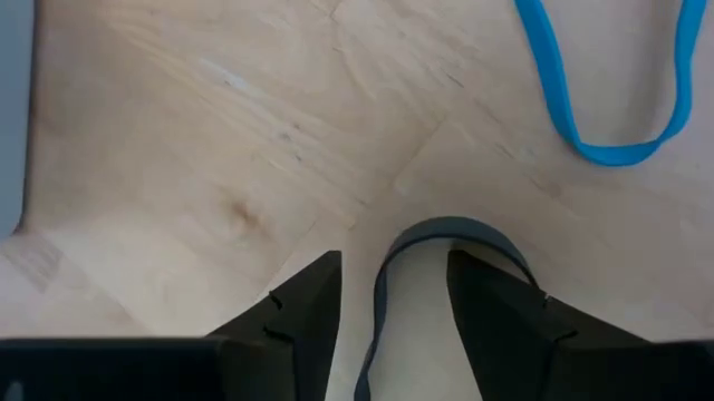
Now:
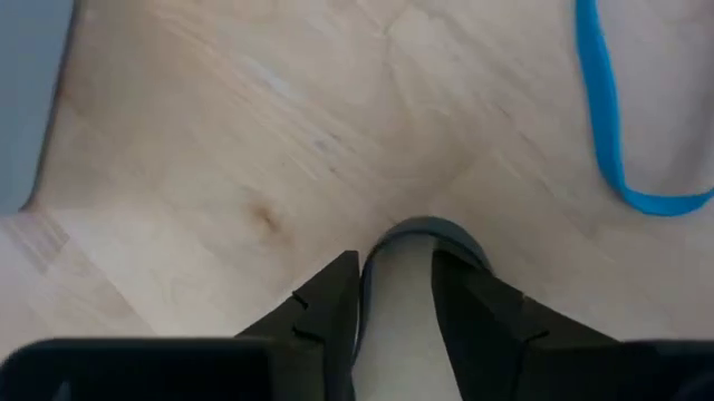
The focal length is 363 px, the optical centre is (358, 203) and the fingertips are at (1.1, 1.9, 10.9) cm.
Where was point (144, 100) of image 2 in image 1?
[114, 114]
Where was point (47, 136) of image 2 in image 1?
[29, 160]
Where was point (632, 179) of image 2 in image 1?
[585, 134]
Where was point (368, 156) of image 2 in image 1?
[331, 142]
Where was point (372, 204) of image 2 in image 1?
[340, 188]
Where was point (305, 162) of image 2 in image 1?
[272, 155]
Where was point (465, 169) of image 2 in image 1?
[425, 142]
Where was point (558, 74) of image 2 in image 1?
[502, 35]
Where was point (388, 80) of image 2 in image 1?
[340, 65]
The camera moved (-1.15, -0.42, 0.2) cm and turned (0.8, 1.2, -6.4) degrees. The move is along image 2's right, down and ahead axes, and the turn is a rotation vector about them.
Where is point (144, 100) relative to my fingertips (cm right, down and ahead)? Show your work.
Same point in image 1: (114, 114)
Lens distortion: small
Corrected for the turn = (114, 114) rotated by (-0.8, -1.2, 6.4) degrees = (115, 91)
Disparity in x = 115 - 144 = -29 px
Pixels from centre = 115 - 358 = -243 px
Depth = (focal length * move right - pixels from centre * move ahead) / disparity = (363 * (-1.15) - (-243) * 0.2) / (-29) = (-417.45 - (-48.6)) / (-29) = -368.85 / (-29) = 12.7 cm
Right of the camera = (x - centre x) * depth / focal length = (144 - 358) * 12.7 / 363 = -7.5 cm
Down from the camera = (y - centre y) * depth / focal length = (100 - 203) * 12.7 / 363 = -3.6 cm
From the fingertips = (right, down, depth) - fingertips = (-7.5, -3.6, 12.7) - (1.1, 1.9, 10.9) = (-8.6, -5.5, 1.8) cm
Between the fingers? no
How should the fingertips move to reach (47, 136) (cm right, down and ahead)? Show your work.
Same point in image 1: (29, 160)
Lens distortion: small
Corrected for the turn = (29, 160) rotated by (-0.8, -1.2, 6.4) degrees = (22, 127)
Disparity in x = 22 - 47 = -25 px
Pixels from centre = 22 - 358 = -336 px
Depth = (focal length * move right - pixels from centre * move ahead) / disparity = (363 * (-1.15) - (-336) * 0.2) / (-25) = (-417.45 - (-67.2)) / (-25) = -350.25 / (-25) = 14.0 cm
Right of the camera ≈ -12.2 cm
Down from the camera ≈ -2.6 cm
From the fingertips = (right, down, depth) - fingertips = (-12.2, -2.6, 14.0) - (1.1, 1.9, 10.9) = (-13.3, -4.5, 3.1) cm
Between the fingers? no
